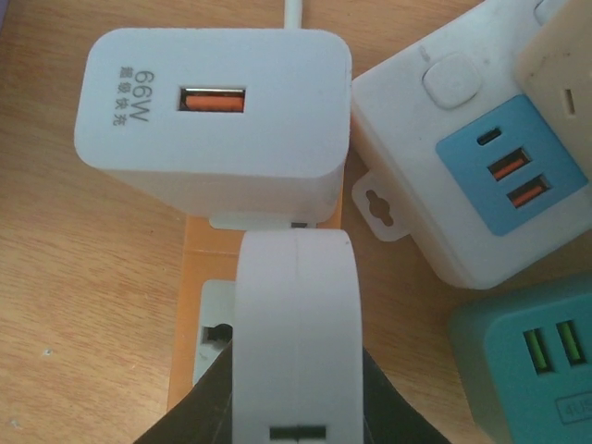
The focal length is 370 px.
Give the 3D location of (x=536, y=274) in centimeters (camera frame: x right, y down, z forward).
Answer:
(8.9, 2.0, 13.2)

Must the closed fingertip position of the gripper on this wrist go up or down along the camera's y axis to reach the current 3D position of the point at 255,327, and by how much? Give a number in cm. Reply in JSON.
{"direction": "up", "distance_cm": 1.7}

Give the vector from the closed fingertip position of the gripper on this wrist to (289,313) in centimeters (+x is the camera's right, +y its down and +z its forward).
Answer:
(-0.1, -1.9, -3.8)

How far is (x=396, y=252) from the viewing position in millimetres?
137

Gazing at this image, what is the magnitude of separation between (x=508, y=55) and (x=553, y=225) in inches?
2.12

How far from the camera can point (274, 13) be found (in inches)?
6.08

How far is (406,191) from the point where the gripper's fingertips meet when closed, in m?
0.06

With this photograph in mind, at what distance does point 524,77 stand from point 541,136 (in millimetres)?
18

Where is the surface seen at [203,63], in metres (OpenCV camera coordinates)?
(-0.016, -0.029, 0.066)

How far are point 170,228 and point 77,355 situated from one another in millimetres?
62

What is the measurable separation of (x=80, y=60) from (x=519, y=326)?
0.20 meters

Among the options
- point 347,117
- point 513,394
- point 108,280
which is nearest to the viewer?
point 347,117

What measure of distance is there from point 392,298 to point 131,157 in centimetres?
10.5

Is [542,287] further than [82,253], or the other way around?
[82,253]

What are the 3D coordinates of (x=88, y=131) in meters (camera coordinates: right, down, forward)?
(-0.037, -0.016, 0.065)

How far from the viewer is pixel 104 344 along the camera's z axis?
0.469 feet

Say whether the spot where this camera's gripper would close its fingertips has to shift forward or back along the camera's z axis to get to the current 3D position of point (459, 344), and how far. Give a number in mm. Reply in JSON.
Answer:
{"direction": "forward", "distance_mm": 27}

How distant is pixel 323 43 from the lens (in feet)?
0.21

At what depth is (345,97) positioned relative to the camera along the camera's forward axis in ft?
0.21

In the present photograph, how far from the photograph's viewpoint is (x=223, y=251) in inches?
4.36

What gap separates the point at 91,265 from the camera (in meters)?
0.15

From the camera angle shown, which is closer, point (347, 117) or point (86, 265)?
point (347, 117)

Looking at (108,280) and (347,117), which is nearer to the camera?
(347,117)

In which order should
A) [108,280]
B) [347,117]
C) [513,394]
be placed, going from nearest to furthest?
[347,117] < [513,394] < [108,280]

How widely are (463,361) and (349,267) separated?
0.280ft

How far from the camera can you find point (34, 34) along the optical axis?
164mm

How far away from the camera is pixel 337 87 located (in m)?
0.06
